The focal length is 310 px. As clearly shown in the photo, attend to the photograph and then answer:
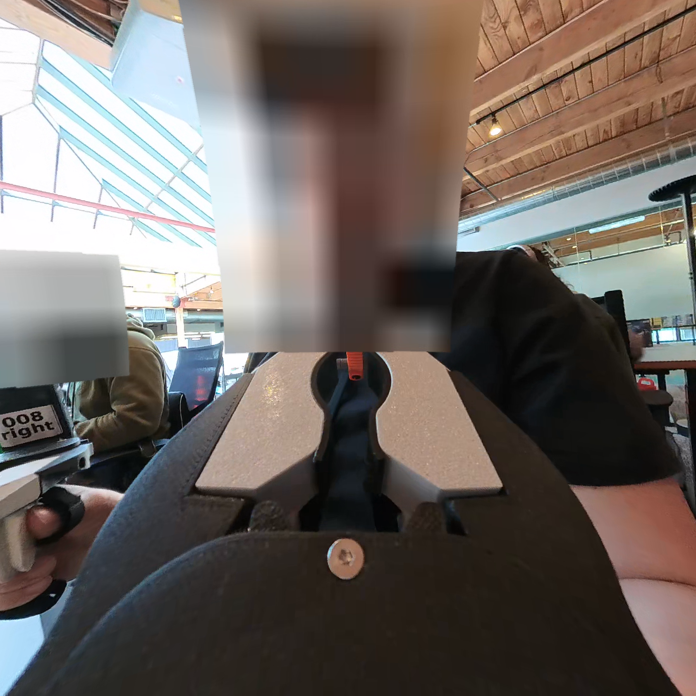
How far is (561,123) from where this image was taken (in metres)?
3.546

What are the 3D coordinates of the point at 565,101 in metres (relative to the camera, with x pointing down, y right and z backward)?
(-2.789, 2.473, -3.420)

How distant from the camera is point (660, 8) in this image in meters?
2.151

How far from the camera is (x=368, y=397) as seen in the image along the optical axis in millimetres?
312

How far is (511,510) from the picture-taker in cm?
6.0

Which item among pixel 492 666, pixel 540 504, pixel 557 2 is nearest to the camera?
pixel 492 666

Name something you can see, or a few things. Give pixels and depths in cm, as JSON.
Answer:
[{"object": "small orange pin", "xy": [354, 365], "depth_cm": 13.0}, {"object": "black shirt", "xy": [547, 372], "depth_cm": 26.9}, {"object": "olive hoodie", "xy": [121, 391], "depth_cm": 97.9}, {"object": "wooden ceiling", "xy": [587, 69], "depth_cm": 300.5}]

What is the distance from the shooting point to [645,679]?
41 millimetres

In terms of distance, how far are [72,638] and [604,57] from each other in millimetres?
4723

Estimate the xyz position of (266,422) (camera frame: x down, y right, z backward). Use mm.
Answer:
(19, -21, -80)

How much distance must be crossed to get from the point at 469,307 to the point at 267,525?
30.8 centimetres

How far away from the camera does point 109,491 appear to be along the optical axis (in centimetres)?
27.8

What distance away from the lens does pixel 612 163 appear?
3.752m

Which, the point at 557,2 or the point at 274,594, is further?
the point at 557,2

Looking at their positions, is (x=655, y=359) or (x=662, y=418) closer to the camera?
(x=662, y=418)

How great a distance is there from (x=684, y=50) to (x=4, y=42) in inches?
282.88

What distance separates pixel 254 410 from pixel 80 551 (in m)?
0.293

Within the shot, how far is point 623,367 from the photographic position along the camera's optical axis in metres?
0.263
